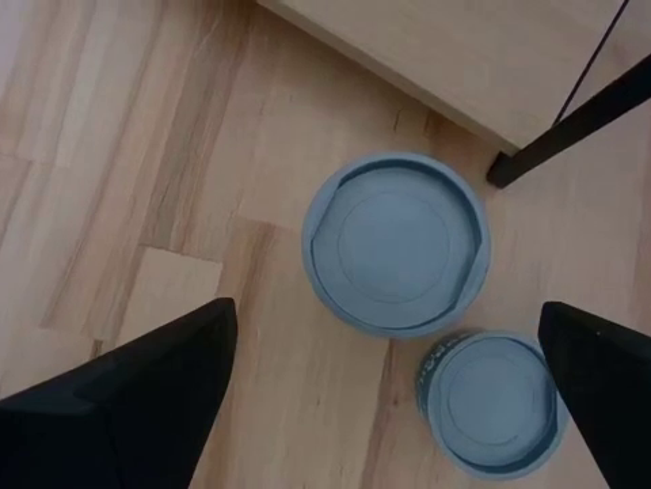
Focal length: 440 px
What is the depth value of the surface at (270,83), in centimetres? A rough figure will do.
25 cm

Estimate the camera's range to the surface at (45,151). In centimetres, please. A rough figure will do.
25 cm

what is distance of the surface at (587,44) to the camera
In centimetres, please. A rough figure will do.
20 cm

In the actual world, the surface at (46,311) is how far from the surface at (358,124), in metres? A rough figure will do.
0.19 m

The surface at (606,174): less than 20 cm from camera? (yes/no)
no

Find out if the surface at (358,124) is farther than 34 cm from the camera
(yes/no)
no

